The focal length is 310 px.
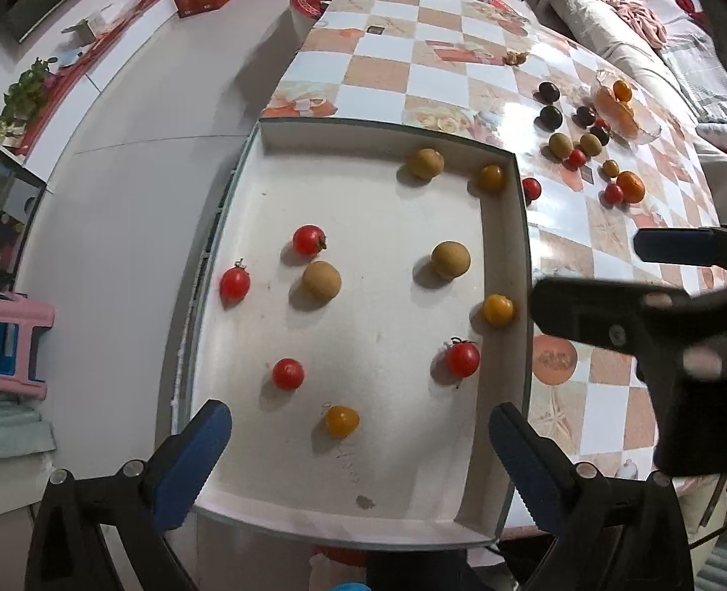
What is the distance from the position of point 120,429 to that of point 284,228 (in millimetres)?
964

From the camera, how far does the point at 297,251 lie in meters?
0.204

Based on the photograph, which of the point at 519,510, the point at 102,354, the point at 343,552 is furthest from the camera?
the point at 102,354

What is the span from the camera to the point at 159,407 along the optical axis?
0.716 meters

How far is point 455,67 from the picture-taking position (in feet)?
0.921

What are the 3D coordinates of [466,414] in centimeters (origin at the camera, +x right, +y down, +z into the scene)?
(7.1, 8.1, 19.3)

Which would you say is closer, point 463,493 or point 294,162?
point 463,493

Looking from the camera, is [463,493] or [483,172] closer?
[463,493]

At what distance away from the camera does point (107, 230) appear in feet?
2.653

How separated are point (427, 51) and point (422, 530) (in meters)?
0.472

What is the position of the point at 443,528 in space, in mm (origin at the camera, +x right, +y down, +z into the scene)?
(57, 160, 165)

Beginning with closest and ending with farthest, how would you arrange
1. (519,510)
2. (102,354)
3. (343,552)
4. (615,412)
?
(519,510) → (615,412) → (343,552) → (102,354)

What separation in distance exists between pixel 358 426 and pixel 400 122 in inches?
10.07

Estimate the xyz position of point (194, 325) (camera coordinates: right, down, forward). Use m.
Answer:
(-0.105, 0.018, 0.172)

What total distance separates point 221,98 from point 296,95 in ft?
3.364

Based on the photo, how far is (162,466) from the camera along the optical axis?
63 mm

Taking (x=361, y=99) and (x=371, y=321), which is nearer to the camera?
(x=371, y=321)

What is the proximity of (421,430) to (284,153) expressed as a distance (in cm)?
23.9

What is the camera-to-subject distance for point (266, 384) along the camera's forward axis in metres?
0.193

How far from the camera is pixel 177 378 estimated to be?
19.5 cm

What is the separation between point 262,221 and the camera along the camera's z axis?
0.222 meters

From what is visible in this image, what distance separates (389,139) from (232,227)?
0.139 metres

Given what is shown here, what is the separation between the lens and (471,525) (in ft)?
0.537
